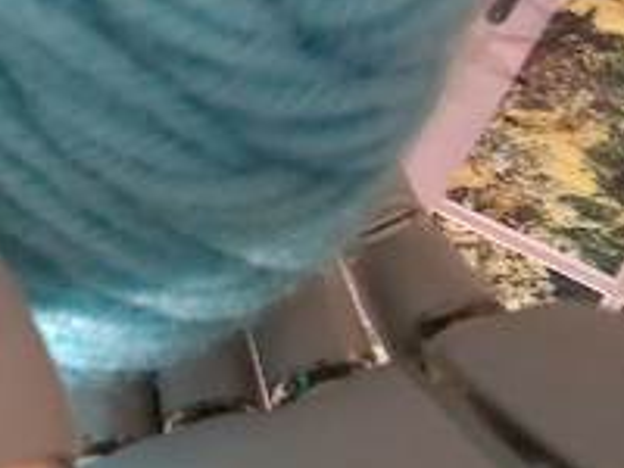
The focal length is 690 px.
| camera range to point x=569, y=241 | 53.7 cm. |
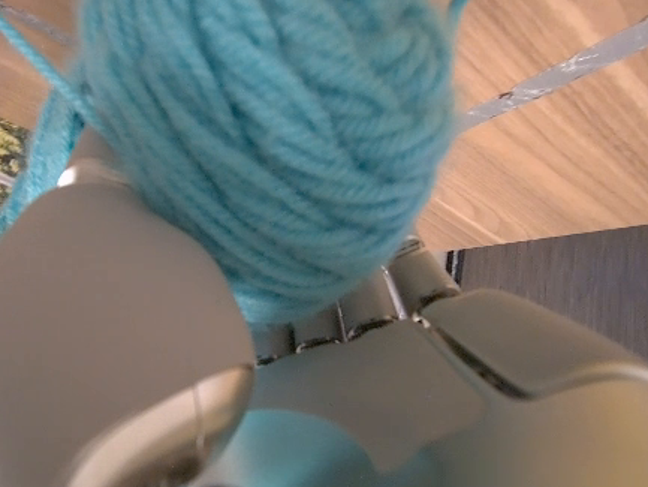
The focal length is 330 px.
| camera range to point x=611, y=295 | 141.2 cm. |
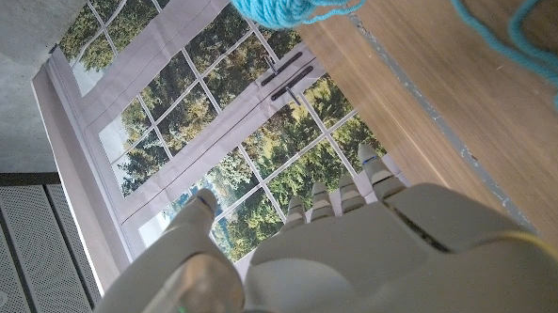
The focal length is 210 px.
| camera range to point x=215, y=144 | 58.2 cm. |
